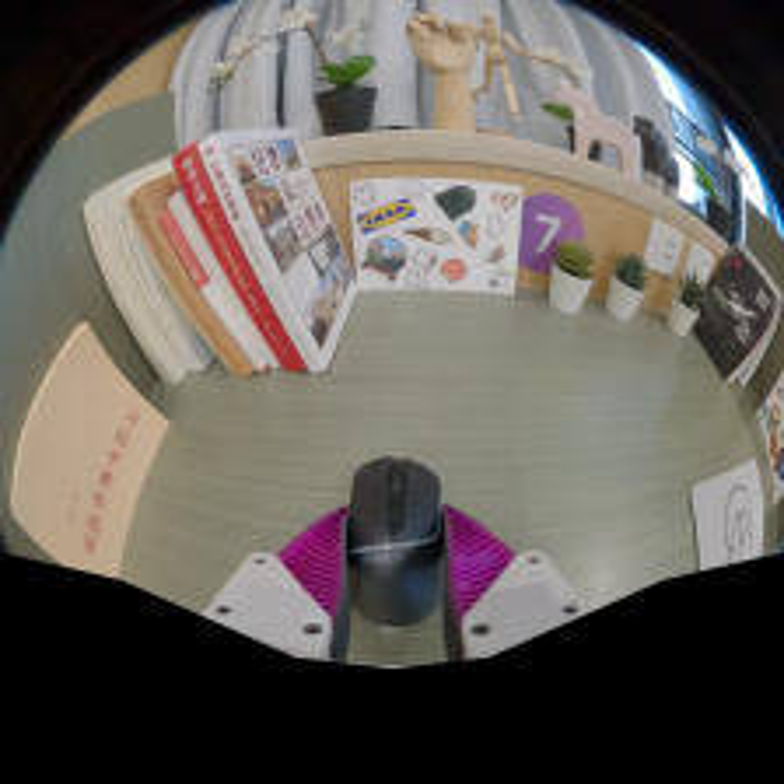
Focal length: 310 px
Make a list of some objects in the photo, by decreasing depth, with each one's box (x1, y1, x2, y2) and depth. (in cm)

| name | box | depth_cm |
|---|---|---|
| white drawing card | [350, 178, 525, 294] | 33.2 |
| small white potted plant | [550, 242, 595, 315] | 31.6 |
| small white potted plant | [606, 256, 648, 322] | 31.3 |
| purple round sign | [518, 192, 584, 273] | 30.4 |
| book | [108, 172, 214, 371] | 28.5 |
| book | [172, 130, 357, 371] | 18.1 |
| book | [161, 192, 280, 374] | 17.2 |

